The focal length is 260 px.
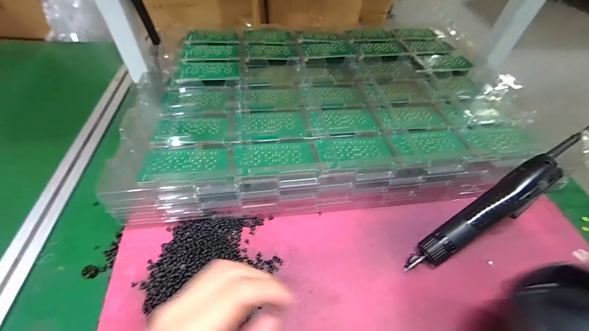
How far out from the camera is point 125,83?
53.8 cm

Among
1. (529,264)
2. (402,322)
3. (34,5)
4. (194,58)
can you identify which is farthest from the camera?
(34,5)

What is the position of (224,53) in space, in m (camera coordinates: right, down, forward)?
(-0.137, -0.217, 0.513)

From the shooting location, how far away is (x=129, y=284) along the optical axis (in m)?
0.30

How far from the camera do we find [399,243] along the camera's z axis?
357mm

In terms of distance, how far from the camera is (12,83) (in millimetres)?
698

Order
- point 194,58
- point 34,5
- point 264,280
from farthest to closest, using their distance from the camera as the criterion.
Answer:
point 34,5
point 194,58
point 264,280

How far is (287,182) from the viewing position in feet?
1.08

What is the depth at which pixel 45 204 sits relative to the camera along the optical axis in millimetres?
373

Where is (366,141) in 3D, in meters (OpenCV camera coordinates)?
(0.108, -0.036, 0.398)

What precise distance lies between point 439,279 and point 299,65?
42.7cm

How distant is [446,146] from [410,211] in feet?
0.36

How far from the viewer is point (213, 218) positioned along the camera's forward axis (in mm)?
353

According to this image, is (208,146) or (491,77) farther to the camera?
(491,77)

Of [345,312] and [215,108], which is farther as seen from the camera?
[215,108]

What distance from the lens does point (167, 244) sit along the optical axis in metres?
0.33

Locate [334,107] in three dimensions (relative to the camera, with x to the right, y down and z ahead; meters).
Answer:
(0.068, -0.098, 0.445)

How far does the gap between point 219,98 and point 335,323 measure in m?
0.37

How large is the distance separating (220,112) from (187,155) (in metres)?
0.10

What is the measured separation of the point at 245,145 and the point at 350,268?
21.6 centimetres

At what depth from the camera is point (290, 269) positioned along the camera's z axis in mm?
324

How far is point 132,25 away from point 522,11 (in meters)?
0.74

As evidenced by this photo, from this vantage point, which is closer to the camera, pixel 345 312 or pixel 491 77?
pixel 345 312
